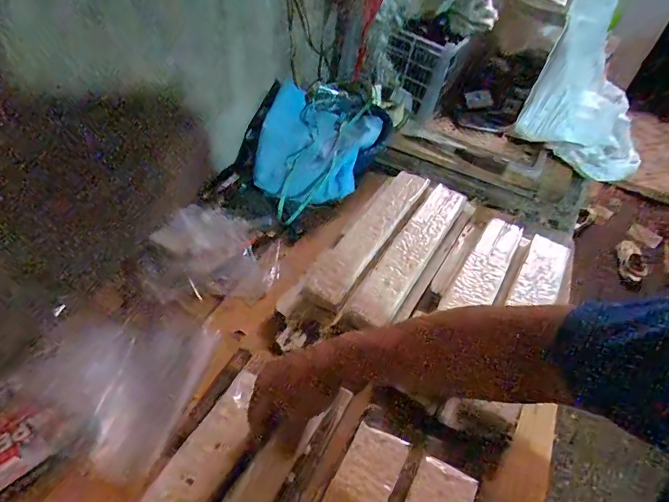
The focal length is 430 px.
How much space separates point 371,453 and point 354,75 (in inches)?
32.87

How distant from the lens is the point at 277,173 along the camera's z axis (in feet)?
2.848

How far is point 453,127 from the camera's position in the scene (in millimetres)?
1092

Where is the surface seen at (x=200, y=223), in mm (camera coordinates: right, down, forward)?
(-243, -51, 780)

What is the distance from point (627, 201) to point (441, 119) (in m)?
1.565

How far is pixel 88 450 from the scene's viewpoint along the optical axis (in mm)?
514

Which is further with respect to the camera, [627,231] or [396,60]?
[627,231]

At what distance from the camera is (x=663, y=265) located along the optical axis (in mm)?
1930

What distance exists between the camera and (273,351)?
24.90 inches

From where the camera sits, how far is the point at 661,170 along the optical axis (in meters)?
2.134

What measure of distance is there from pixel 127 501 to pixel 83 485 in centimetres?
5.8

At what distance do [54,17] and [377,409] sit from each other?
760 mm

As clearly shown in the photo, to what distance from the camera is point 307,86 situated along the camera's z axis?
1.006 m

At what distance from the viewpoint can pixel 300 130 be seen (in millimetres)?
908

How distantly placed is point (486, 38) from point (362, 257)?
0.748 metres

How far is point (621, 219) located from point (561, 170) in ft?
4.655

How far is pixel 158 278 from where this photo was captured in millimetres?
702

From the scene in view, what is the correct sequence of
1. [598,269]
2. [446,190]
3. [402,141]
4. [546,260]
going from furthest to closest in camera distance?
1. [598,269]
2. [402,141]
3. [446,190]
4. [546,260]

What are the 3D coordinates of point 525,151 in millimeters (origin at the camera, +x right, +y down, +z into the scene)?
(454, -237, 1018)

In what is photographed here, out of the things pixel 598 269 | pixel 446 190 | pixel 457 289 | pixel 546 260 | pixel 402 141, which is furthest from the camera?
pixel 598 269

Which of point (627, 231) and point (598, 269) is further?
point (627, 231)

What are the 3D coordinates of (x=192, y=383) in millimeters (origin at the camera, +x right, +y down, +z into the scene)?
(-201, 187, 605)

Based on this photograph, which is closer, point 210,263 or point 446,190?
point 210,263
